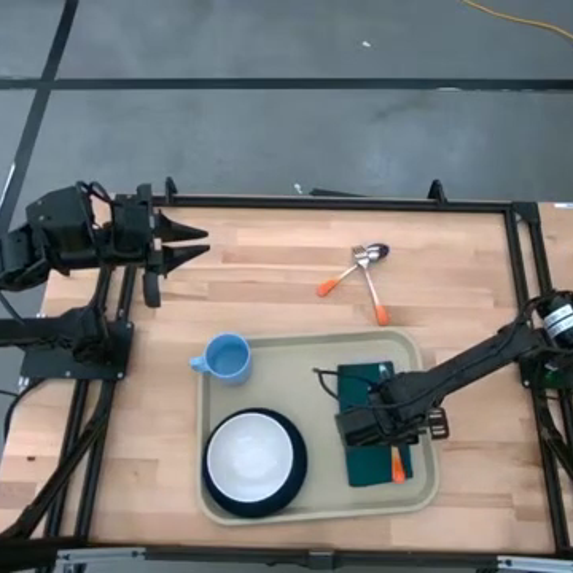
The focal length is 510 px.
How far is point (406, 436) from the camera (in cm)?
87.9
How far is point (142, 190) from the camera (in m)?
0.74
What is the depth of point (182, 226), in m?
0.75
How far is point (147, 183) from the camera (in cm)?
74.6
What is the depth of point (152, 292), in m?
0.68
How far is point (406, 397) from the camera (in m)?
0.74
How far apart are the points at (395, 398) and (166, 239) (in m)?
0.42
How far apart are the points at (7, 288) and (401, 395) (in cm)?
57.2
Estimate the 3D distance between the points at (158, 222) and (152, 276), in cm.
9.6
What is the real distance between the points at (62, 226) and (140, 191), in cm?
14.6
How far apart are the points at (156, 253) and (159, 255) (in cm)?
0.5
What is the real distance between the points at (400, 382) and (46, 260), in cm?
51.0
